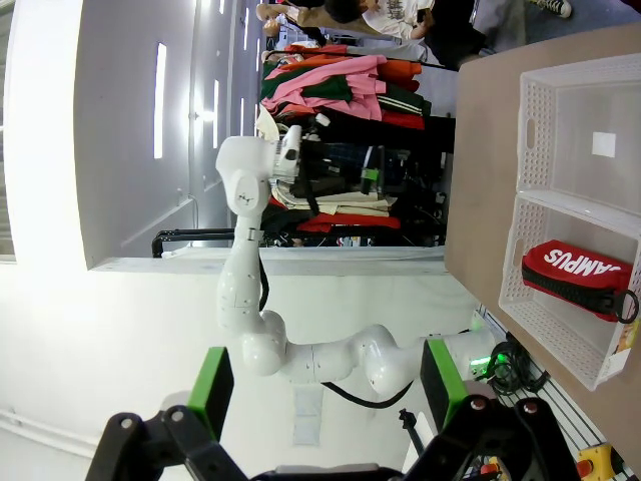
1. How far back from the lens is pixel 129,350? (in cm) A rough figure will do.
200
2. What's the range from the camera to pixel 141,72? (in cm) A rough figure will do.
247
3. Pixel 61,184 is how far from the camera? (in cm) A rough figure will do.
172
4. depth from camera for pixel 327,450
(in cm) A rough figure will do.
209
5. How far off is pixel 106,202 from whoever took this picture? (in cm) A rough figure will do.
214
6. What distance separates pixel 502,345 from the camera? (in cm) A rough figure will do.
87
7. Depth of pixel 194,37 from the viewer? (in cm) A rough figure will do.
365
